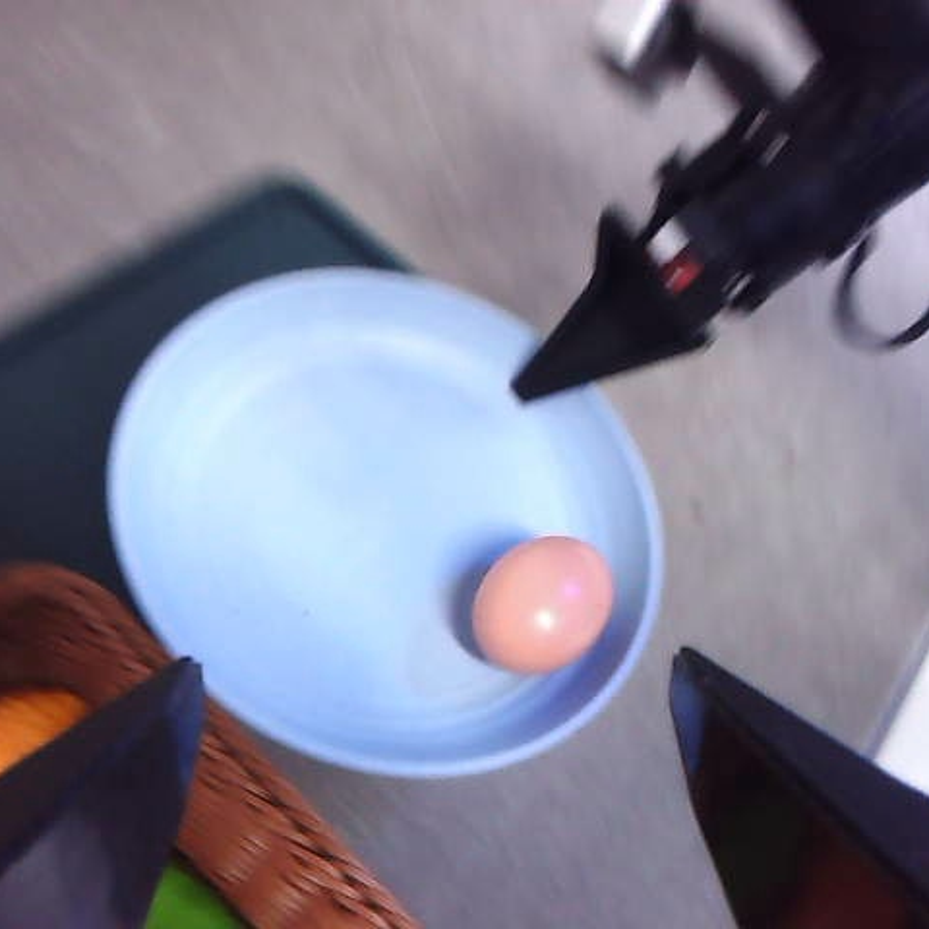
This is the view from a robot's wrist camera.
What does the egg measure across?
Something like 5.2 centimetres.
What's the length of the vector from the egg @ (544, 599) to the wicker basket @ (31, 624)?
Around 18.4 centimetres, point to point.
